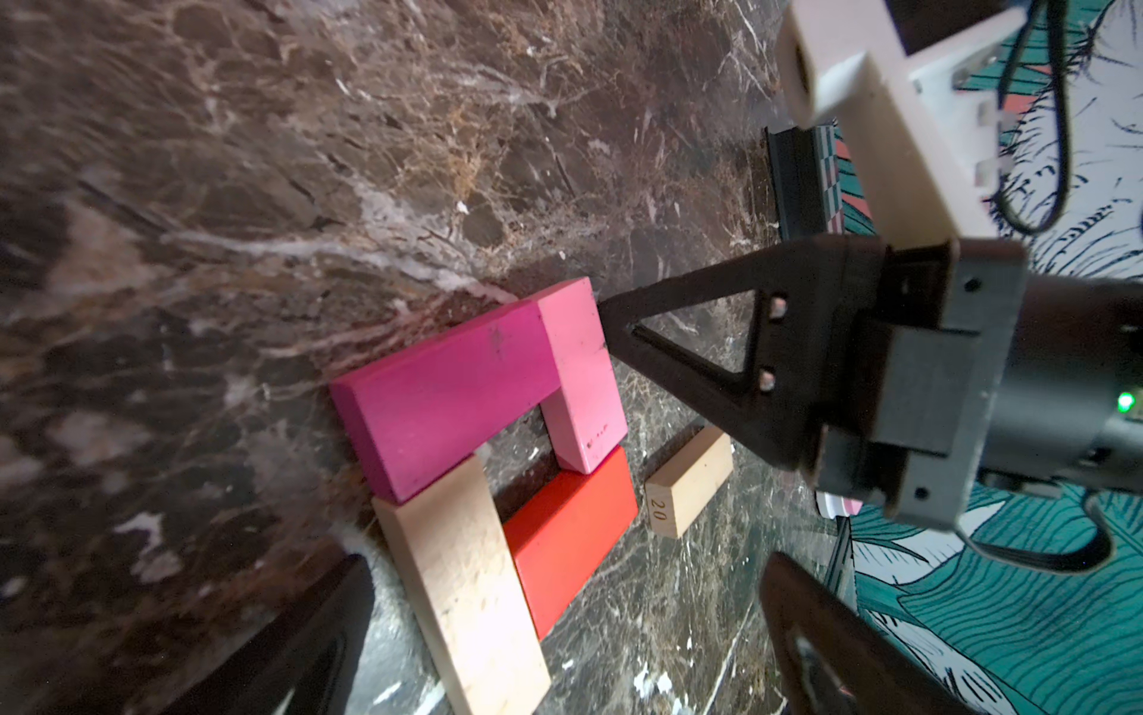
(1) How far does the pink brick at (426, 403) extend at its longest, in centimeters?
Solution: 6.1cm
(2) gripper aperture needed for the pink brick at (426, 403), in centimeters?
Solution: 3.0cm
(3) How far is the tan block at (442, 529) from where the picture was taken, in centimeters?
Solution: 9.9cm
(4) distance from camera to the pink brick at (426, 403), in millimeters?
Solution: 97mm
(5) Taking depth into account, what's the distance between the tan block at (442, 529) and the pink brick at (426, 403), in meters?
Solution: 0.030m
